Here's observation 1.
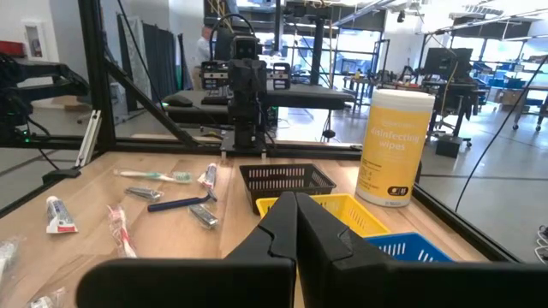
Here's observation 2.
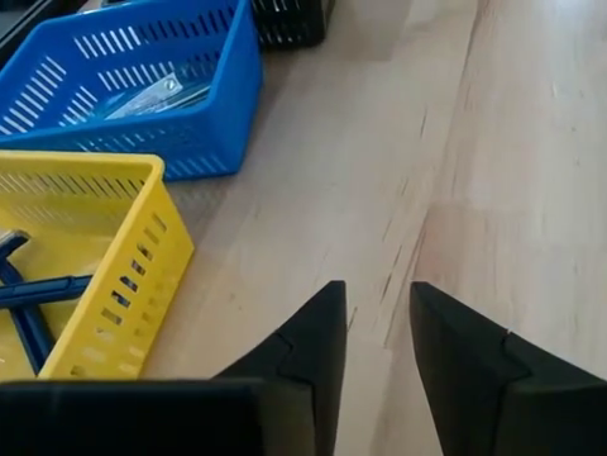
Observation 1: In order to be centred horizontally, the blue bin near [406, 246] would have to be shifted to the left.
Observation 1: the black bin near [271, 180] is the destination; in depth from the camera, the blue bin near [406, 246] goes farther
